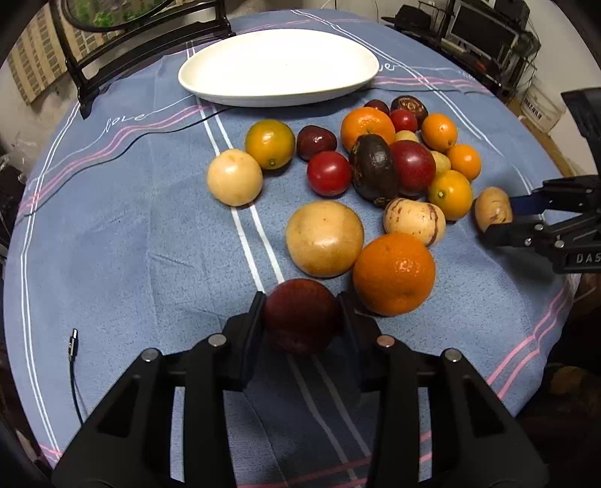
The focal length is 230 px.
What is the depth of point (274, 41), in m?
0.274
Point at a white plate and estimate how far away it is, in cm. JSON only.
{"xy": [278, 67], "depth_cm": 24.7}
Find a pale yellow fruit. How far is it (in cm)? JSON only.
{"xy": [234, 176], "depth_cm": 13.9}
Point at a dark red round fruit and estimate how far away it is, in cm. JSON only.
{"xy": [328, 168], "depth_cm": 14.6}
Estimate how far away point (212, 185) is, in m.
0.141
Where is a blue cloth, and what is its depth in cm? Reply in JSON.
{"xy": [132, 256], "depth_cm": 13.7}
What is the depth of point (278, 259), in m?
0.141
